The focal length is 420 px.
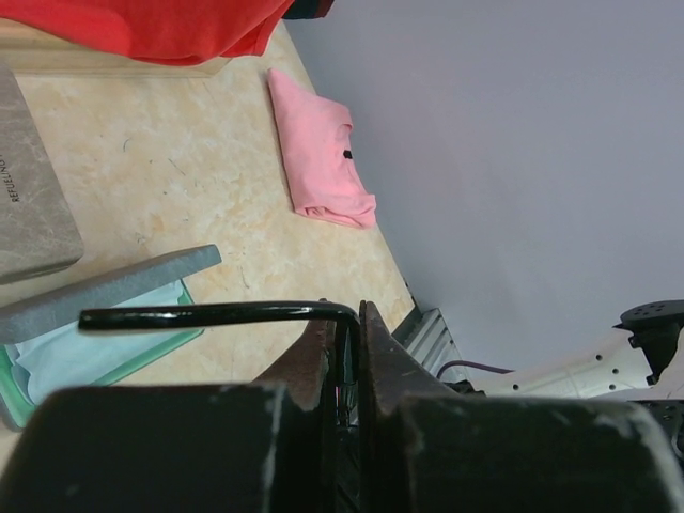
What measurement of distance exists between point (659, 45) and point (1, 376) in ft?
2.692

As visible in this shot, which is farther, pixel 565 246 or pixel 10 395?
pixel 565 246

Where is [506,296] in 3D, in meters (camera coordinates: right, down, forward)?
(0.296, 0.074, 0.777)

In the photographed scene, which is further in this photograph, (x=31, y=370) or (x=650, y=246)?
(x=650, y=246)

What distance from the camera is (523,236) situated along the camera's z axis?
2.408ft

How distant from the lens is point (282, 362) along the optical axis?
0.092 metres

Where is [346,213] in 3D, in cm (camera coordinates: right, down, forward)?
(-0.1, -6.9, 66.0)

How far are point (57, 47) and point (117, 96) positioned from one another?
8.3 centimetres

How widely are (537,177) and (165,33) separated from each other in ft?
1.922

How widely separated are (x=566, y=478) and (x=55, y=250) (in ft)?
1.156

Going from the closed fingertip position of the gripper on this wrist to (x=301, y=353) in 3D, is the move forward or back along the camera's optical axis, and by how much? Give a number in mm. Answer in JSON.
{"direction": "back", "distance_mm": 52}

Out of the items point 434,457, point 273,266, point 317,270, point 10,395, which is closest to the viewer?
point 434,457

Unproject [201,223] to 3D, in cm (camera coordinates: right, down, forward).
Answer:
(-15.9, -3.6, 45.5)

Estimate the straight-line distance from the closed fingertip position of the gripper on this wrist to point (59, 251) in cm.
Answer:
26.0

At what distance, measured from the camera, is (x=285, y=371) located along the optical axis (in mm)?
85

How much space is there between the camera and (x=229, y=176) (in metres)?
0.512

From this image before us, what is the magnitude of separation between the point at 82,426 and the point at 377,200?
82.0 cm

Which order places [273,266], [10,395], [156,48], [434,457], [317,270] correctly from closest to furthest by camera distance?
[434,457] < [10,395] < [156,48] < [273,266] < [317,270]

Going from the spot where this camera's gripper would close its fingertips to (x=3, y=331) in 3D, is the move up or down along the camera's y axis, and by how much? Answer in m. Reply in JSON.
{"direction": "down", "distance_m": 0.023}

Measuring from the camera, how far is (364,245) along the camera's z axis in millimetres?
713

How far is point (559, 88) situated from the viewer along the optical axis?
64.6cm

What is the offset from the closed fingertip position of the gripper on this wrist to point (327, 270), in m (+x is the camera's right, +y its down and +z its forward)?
(-0.030, 0.001, 0.459)

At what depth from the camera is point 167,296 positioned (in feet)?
1.231

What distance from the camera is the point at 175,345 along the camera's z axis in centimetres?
37.2

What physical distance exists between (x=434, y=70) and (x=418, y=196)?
22.3cm

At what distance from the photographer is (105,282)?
272 mm

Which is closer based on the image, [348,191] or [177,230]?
[177,230]
